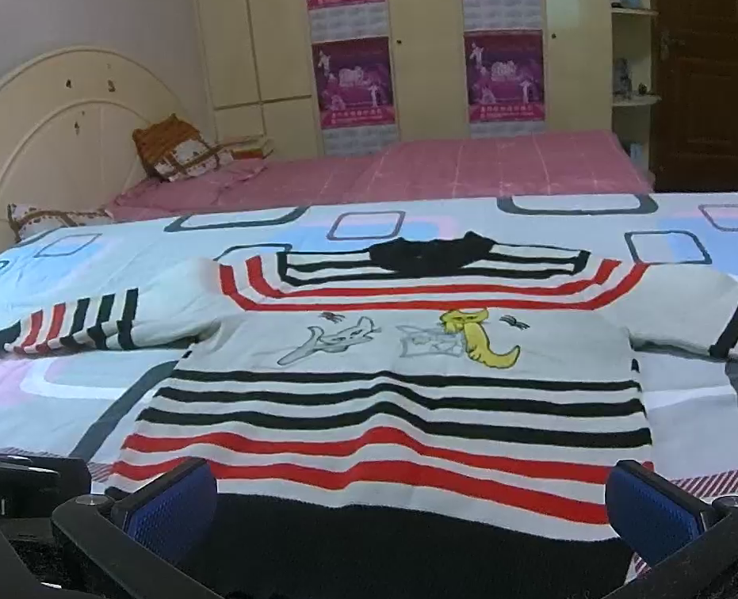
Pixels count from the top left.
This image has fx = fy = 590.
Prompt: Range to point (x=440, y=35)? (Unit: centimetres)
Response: approx. 265.6cm

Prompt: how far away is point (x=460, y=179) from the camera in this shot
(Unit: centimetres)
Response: approx. 180.6cm

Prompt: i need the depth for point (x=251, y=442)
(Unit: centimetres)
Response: approx. 45.2cm

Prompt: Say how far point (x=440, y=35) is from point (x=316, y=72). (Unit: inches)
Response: approx. 25.2in

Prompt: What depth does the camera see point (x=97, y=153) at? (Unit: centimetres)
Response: approx. 193.2cm

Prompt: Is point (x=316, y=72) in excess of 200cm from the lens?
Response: yes

